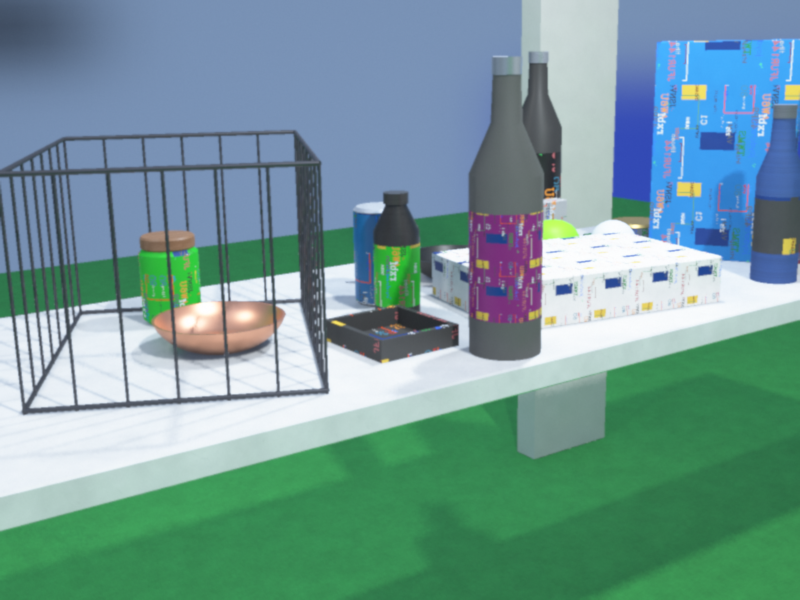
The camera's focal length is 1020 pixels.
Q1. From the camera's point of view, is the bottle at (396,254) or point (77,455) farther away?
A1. the bottle at (396,254)

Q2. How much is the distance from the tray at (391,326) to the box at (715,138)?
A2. about 604 millimeters

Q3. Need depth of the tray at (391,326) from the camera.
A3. about 1163 millimeters

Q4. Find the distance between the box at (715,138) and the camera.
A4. about 1456 millimeters

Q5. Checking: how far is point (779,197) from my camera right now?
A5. about 1315 millimeters

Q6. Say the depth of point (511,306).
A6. about 1025 millimeters

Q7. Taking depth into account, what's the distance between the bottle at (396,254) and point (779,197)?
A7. about 517 millimeters

